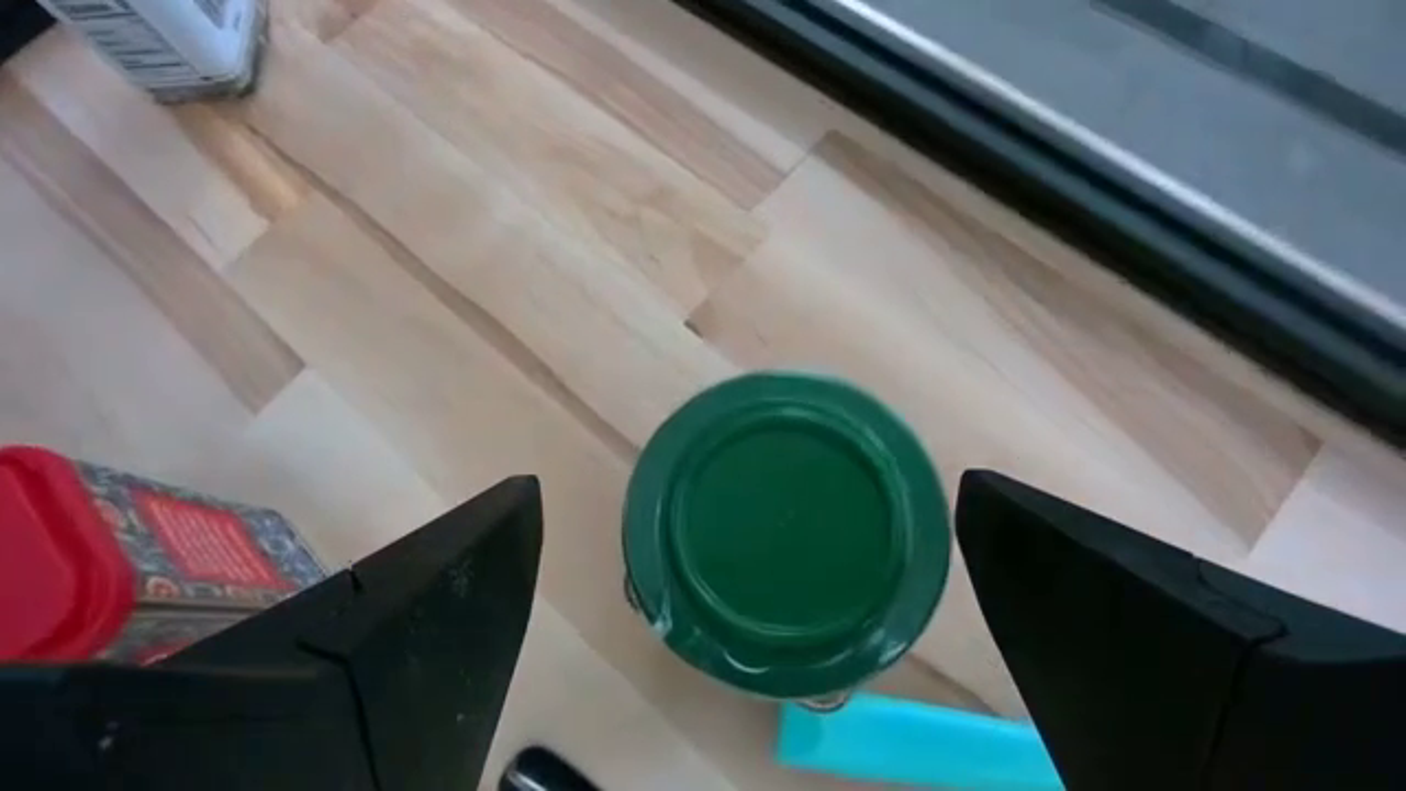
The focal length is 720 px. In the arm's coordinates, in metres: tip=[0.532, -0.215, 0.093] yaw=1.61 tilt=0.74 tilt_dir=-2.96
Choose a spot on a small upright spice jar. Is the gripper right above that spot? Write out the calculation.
Small upright spice jar: at (785, 524)
Spot straight below the gripper: (769, 513)
Gap right in the picture ≈ 0.003 m
Gap up in the picture ≈ -0.004 m
Picture right, in the arm's axes = (cos(yaw), sin(yaw)) = (cos(1.61), sin(1.61)) = (-0.039, 0.999)
Picture up, in the arm's axes = (-sin(yaw), cos(yaw)) = (-0.999, -0.039)
Move = gap right × picture right + gap up × picture up = 0.003 × (-0.039, 0.999) + (-0.004) × (-0.999, -0.039) = (0.004, 0.003) m
Target = tip + move = (0.532, -0.215) + (0.004, 0.003) = (0.536, -0.212) m
Length of the move = √(0.004² + 0.003²) = 0.005 m
Lined up (within 0.02 m)? 0.005 < 0.02, so yes
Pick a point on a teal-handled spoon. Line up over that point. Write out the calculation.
Teal-handled spoon: at (912, 737)
Spot straight below the gripper: (769, 513)
Gap right in the picture ≈ 0.030 m
Gap up in the picture ≈ -0.037 m
Picture right, in the arm's axes = (cos(yaw), sin(yaw)) = (cos(1.61), sin(1.61)) = (-0.039, 0.999)
Picture up, in the arm's axes = (-sin(yaw), cos(yaw)) = (-0.999, -0.039)
Move = gap right × picture right + gap up × picture up = 0.030 × (-0.039, 0.999) + (-0.037) × (-0.999, -0.039) = (0.036, 0.031) m
Target = tip + move = (0.532, -0.215) + (0.036, 0.031) = (0.568, -0.184) m
Length of the move = √(0.036² + 0.031²) = 0.048 m
Already lined up (within 0.02 m)? 0.048 ≥ 0.02, so no
